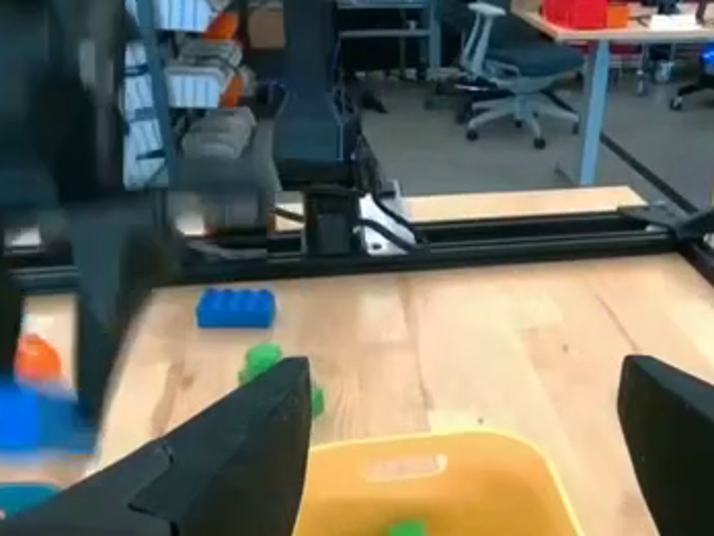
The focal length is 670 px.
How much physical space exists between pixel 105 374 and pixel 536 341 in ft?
1.26

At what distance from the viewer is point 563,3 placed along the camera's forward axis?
234.6cm

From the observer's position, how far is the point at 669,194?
283.7 centimetres

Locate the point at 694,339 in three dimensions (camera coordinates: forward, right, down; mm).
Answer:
(536, 284, 60)

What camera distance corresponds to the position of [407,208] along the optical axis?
782 mm

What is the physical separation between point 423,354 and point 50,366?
0.30 metres

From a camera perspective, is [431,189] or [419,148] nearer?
[431,189]

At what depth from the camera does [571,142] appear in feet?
11.27

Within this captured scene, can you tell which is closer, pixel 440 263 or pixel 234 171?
pixel 234 171

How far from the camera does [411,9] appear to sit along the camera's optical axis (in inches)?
163.72

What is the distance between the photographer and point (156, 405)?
50.0cm

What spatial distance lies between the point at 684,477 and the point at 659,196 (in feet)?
10.00

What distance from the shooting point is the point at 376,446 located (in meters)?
0.35

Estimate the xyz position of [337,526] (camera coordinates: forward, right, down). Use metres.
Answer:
(0.358, -0.010, 0.140)

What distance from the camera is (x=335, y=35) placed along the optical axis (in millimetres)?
574

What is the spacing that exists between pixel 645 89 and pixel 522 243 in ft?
13.94

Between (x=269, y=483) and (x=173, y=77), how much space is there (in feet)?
9.13

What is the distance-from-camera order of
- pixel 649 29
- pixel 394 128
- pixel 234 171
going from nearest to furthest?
pixel 234 171
pixel 649 29
pixel 394 128

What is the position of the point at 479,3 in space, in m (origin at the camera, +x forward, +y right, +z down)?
(3.260, 0.614, -1.322)

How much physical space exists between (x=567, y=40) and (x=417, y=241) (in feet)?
6.23

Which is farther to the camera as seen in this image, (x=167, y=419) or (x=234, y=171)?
(x=167, y=419)

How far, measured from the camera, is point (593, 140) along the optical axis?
2795mm

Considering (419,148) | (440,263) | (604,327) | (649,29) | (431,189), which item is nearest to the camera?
(604,327)
